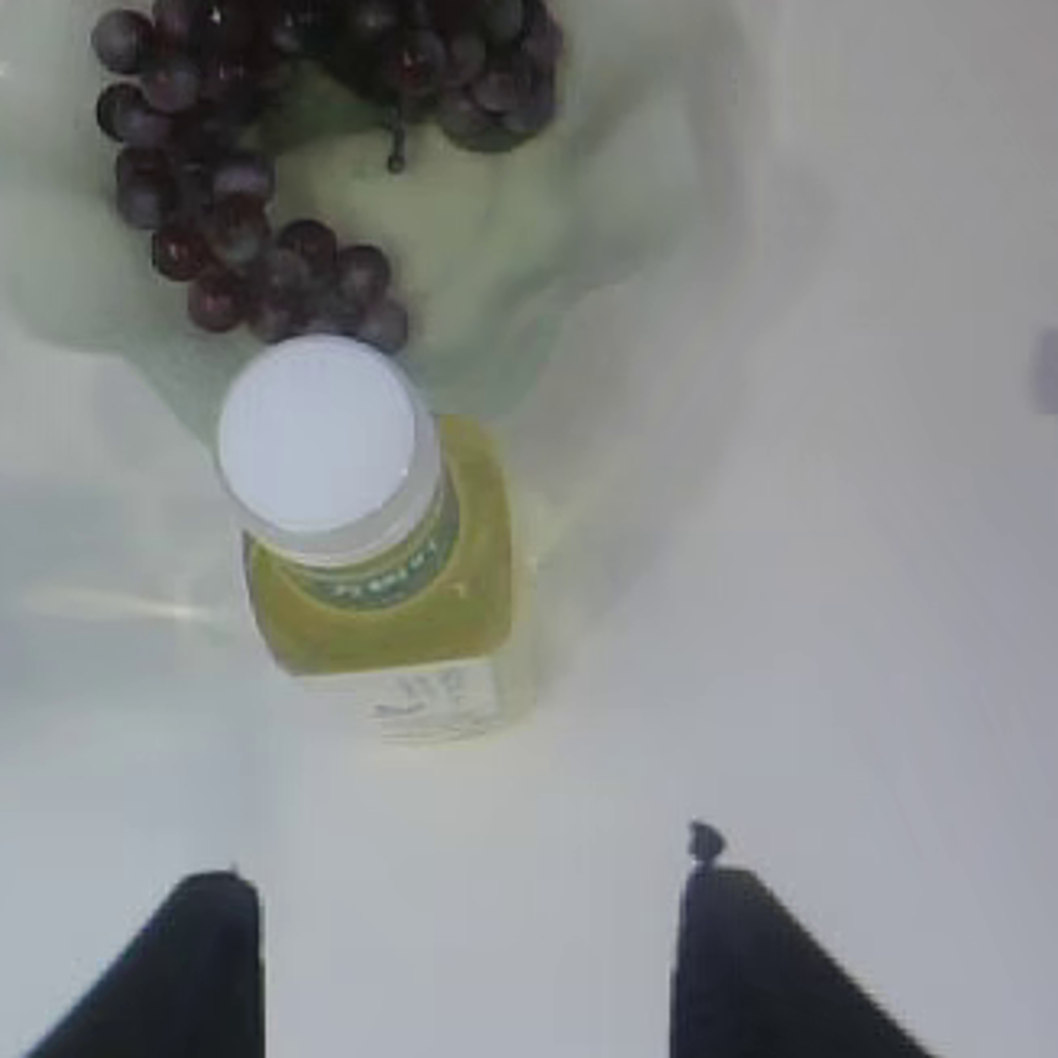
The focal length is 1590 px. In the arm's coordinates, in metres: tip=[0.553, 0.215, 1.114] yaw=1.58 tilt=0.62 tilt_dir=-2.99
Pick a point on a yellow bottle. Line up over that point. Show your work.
Yellow bottle: pixel (360, 541)
Spot straight below the gripper: (570, 976)
Offset right in the picture ≈ -0.033 m
Offset up in the picture ≈ 0.077 m
Picture right, in the arm's axes = (cos(yaw), sin(yaw)) = (cos(1.58), sin(1.58)) = (-0.009, 1.000)
Picture up, in the arm's axes = (-sin(yaw), cos(yaw)) = (-1.000, -0.009)
Move = offset right · picture right + offset up · picture up = -0.033 · (-0.009, 1.000) + 0.077 · (-1.000, -0.009) = (-0.077, -0.034) m
Target = tip + move = (0.553, 0.215) + (-0.077, -0.034) = (0.476, 0.181) m
Length of the move = √((-0.077)² + (-0.034)²) = 0.084 m
Already lined up (within 0.02 m)? 0.084 ≥ 0.02, so no
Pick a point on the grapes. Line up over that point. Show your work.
Grapes: pixel (321, 40)
Spot straight below the gripper: (570, 976)
Offset right in the picture ≈ -0.070 m
Offset up in the picture ≈ 0.268 m
Picture right, in the arm's axes = (cos(yaw), sin(yaw)) = (cos(1.58), sin(1.58)) = (-0.009, 1.000)
Picture up, in the arm's axes = (-sin(yaw), cos(yaw)) = (-1.000, -0.009)
Move = offset right · picture right + offset up · picture up = -0.070 · (-0.009, 1.000) + 0.268 · (-1.000, -0.009) = (-0.267, -0.072) m
Target = tip + move = (0.553, 0.215) + (-0.267, -0.072) = (0.286, 0.143) m
Length of the move = √((-0.267)² + (-0.072)²) = 0.277 m
Already lined up (within 0.02 m)? 0.277 ≥ 0.02, so no
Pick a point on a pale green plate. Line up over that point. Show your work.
Pale green plate: pixel (629, 134)
Spot straight below the gripper: (570, 976)
Offset right in the picture ≈ 0.021 m
Offset up in the picture ≈ 0.245 m
Picture right, in the arm's axes = (cos(yaw), sin(yaw)) = (cos(1.58), sin(1.58)) = (-0.009, 1.000)
Picture up, in the arm's axes = (-sin(yaw), cos(yaw)) = (-1.000, -0.009)
Move = offset right · picture right + offset up · picture up = 0.021 · (-0.009, 1.000) + 0.245 · (-1.000, -0.009) = (-0.245, 0.019) m
Target = tip + move = (0.553, 0.215) + (-0.245, 0.019) = (0.308, 0.234) m
Length of the move = √((-0.245)² + 0.019²) = 0.246 m
Already lined up (within 0.02 m)? 0.246 ≥ 0.02, so no
